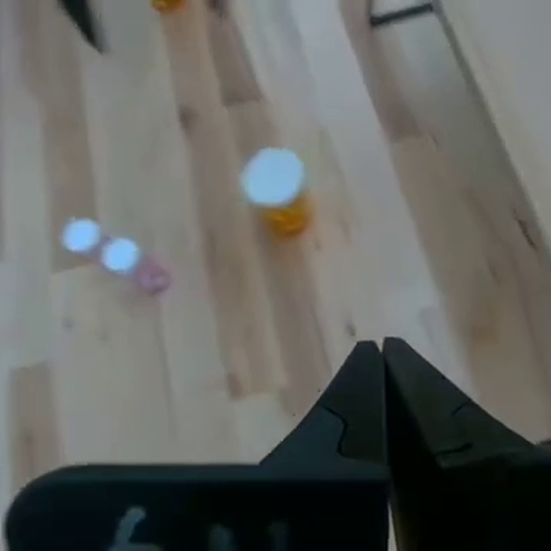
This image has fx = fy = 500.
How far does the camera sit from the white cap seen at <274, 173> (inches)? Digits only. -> 14.0
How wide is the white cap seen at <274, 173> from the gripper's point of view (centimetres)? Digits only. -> 4.5
